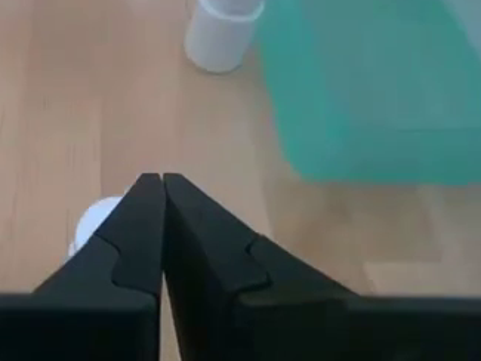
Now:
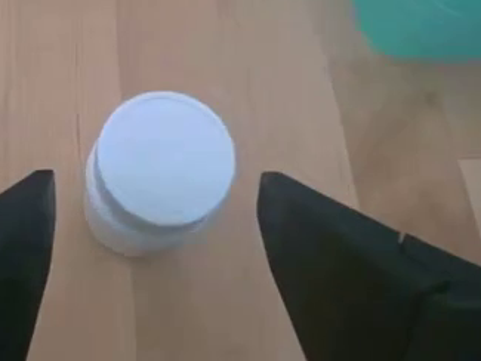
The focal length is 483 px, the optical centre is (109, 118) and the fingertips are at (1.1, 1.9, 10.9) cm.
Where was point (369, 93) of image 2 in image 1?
[294, 206]
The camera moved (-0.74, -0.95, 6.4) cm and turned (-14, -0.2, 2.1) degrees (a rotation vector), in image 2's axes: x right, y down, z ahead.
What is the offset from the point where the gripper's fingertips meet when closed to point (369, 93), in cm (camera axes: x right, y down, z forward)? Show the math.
Same point in image 1: (294, 206)
Lens distortion: small
With the camera's turn undone = (294, 206) rotated by (14, 0.2, -2.1) degrees = (295, 80)
Disparity in x = 295 - 369 = -74 px
Pixels from centre = 295 - 109 = 186 px
Depth = (focal length × move right - pixels from centre × move ahead) / disparity = (483 × (-0.74) - 186 × 6.4) / (-74) = (-357.42 - 1190.4) / (-74) = -1547.82 / (-74) = 20.9 cm
Right of the camera = (x - centre x) × depth / focal length = (369 - 109) × 20.9 / 483 = 11.3 cm
Down from the camera = (y - centre y) × depth / focal length = (93 - 118) × 20.9 / 483 = -1.1 cm
Offset = (right, down, depth) - fingertips = (11.3, -1.1, 20.9) - (1.1, 1.9, 10.9) = (10.2, -3.0, 10.0) cm
Would closing now pinch that exact spot? no
